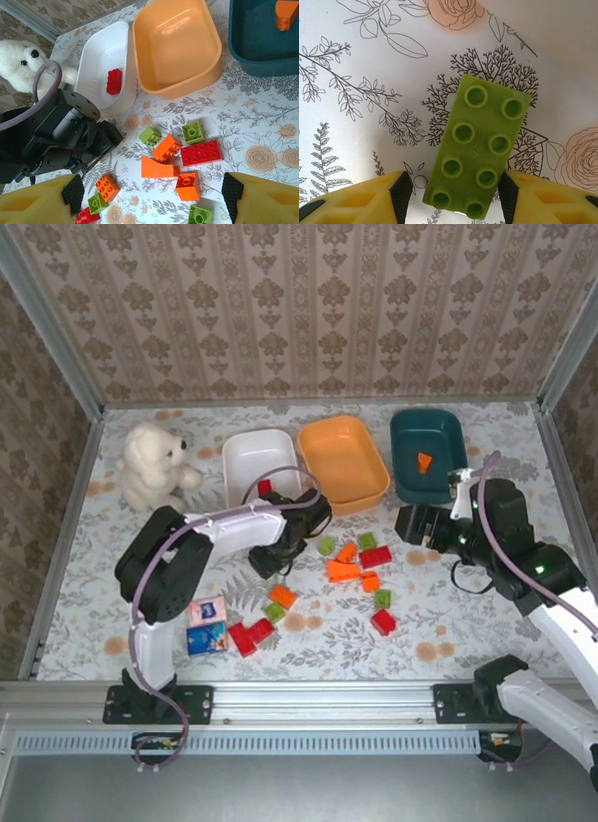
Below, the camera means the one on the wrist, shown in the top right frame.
Edge to edge, the green two-by-four lego located at <479, 144> spans 31 mm.
Lengthwise, the green two-by-four lego located at <479, 144> comes in at around 63 mm.
From where the picture was taken, the green two-by-four lego located at <479, 144> is about 81 mm away.
